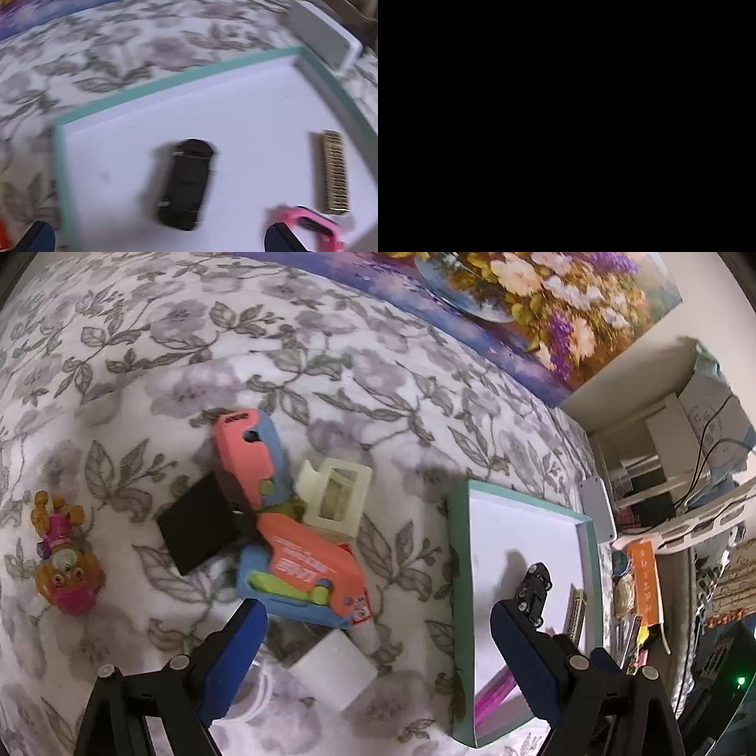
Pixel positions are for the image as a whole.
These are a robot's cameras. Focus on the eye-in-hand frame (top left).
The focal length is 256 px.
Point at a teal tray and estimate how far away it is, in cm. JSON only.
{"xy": [356, 122], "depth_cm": 20.7}
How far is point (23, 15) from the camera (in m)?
0.369
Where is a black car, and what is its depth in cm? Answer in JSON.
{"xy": [186, 184], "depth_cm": 18.9}
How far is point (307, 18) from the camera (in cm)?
27.4
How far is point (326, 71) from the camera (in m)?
0.229
